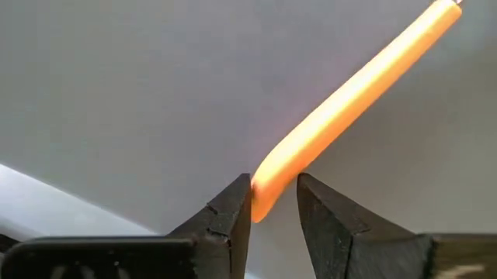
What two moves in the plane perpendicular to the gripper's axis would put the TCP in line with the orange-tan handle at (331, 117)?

You'd move 0.022 metres right and 0.028 metres up.

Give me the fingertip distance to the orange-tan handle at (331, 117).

The gap is 0.036 metres.

